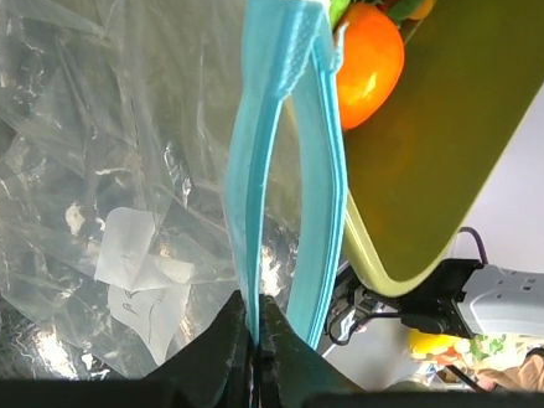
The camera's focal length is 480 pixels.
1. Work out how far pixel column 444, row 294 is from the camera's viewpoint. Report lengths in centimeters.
54.0 centimeters.
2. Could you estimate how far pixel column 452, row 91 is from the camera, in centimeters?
34.2 centimeters.
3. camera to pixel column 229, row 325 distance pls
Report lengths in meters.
0.109 meters.
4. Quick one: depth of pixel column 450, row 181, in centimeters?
31.0 centimeters.
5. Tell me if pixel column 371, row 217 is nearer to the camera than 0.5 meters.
Yes.
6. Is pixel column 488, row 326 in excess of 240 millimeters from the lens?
Yes.
